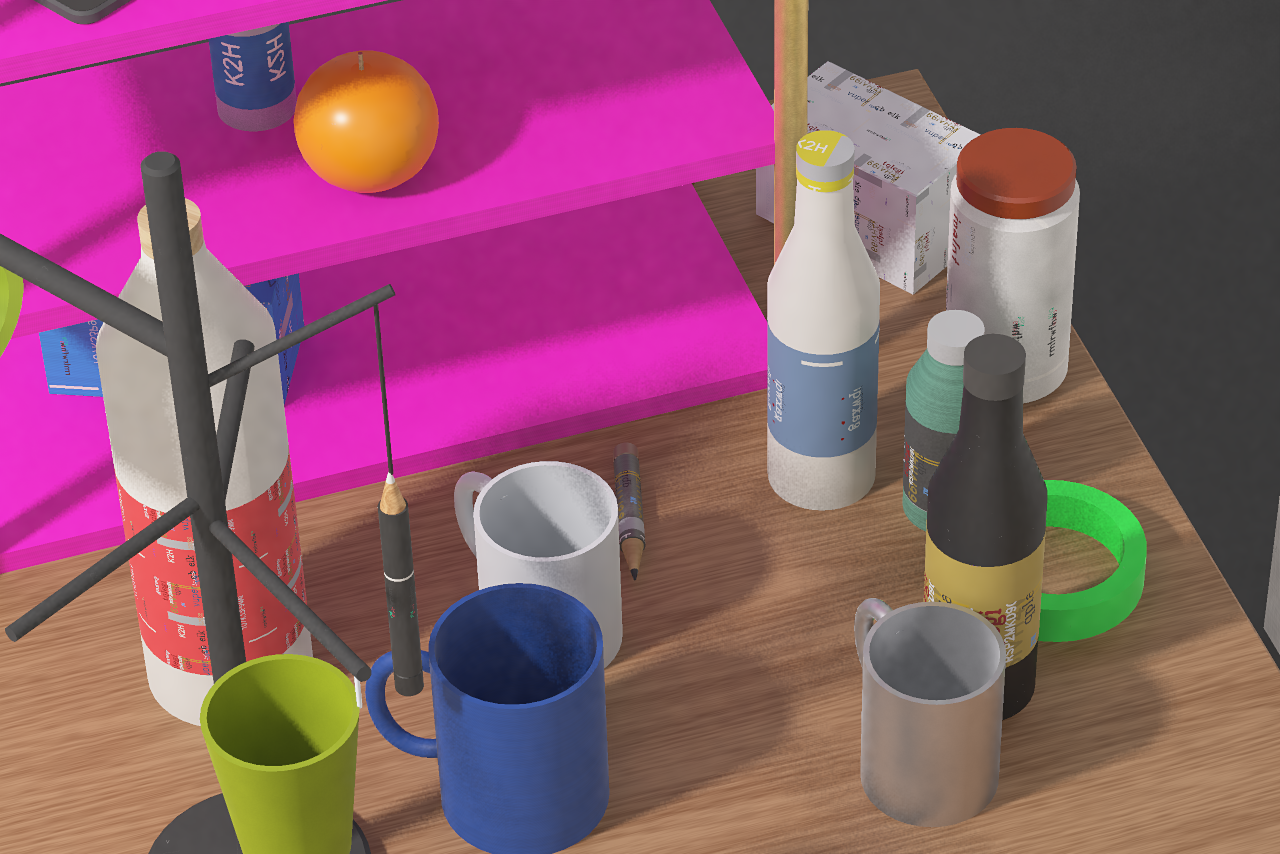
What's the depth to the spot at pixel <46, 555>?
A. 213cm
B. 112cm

A

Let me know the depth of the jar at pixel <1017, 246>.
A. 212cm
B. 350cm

A

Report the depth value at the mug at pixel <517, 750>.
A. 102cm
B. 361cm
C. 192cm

C

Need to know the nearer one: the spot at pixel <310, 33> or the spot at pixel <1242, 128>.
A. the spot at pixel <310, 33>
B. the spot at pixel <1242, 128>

A

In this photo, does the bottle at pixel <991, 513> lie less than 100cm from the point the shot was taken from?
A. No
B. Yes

A

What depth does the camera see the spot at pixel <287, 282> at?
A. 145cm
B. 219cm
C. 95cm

B

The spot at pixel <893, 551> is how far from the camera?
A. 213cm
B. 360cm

A

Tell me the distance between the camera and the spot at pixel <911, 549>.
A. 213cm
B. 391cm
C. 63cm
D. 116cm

A

